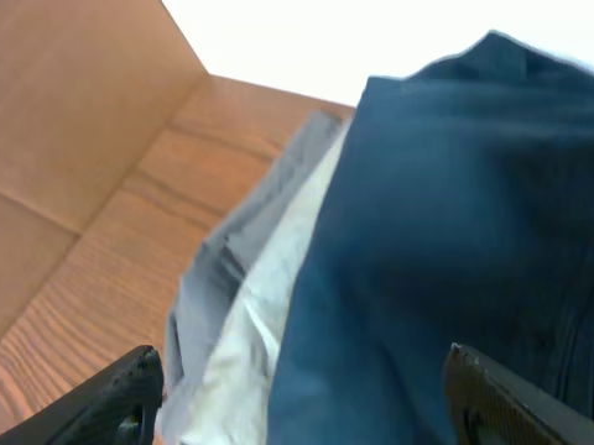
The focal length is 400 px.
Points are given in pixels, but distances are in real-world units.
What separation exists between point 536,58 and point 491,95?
0.036 m

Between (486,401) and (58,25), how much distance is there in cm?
36.5

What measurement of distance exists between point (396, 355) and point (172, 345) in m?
0.156

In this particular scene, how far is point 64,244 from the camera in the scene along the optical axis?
0.372 m

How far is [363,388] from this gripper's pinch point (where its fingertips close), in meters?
0.091

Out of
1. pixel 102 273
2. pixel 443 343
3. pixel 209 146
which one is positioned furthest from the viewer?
pixel 209 146

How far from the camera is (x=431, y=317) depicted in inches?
6.91

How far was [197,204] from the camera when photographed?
351 mm

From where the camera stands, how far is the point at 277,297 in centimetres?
21.9

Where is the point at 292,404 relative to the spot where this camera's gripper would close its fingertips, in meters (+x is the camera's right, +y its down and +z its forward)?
(-0.002, 0.048, 0.085)

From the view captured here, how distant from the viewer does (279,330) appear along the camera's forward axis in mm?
212

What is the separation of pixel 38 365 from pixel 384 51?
0.358m

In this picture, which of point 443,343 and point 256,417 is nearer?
point 443,343

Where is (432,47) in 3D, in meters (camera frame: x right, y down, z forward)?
(0.084, -0.108, 0.246)

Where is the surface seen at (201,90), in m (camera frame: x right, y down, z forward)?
(-0.100, -0.138, 0.421)

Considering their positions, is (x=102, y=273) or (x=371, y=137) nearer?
(x=371, y=137)

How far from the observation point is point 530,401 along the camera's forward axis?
0.068m

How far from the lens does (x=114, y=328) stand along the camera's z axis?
1.044ft

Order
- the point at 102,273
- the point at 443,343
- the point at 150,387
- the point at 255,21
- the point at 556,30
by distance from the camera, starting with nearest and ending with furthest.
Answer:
the point at 150,387 → the point at 443,343 → the point at 556,30 → the point at 255,21 → the point at 102,273

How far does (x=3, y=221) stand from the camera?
0.326 m

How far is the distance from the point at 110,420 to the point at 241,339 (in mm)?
139

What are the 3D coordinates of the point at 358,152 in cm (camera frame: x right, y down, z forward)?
(3.3, -3.8, 21.9)

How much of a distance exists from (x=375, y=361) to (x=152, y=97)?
33.0cm

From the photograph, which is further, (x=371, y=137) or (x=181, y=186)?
(x=181, y=186)

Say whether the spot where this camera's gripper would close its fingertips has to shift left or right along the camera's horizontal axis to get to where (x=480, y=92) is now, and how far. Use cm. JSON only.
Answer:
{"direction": "right", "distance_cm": 9.5}

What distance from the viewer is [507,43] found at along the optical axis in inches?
8.35

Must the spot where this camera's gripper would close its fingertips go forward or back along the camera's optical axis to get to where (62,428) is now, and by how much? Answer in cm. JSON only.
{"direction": "back", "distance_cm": 3.4}
